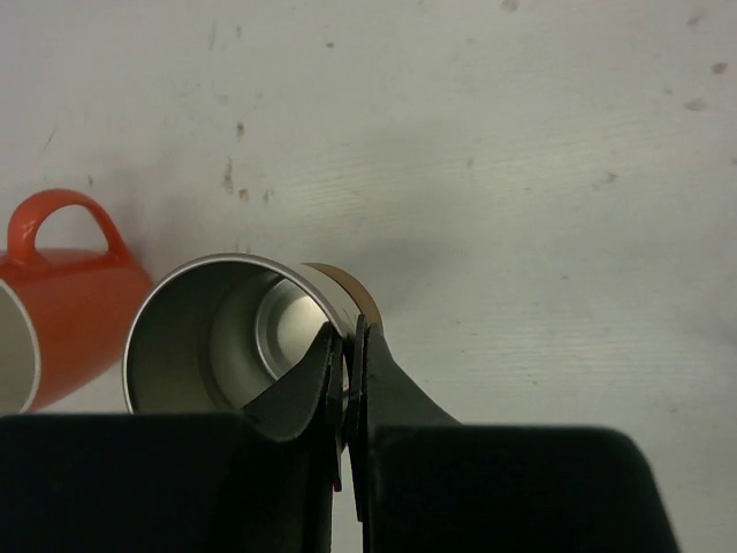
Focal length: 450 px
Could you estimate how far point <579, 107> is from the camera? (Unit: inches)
Its depth is about 9.2 in.
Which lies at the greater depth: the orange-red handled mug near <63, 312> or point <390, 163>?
The more distant is point <390, 163>.
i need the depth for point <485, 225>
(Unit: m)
About 0.251 m.
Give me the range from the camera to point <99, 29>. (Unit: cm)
It's about 26.8 cm away.
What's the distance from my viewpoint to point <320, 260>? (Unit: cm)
It's roughly 26.9 cm from the lens.
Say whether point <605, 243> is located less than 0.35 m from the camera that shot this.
Yes
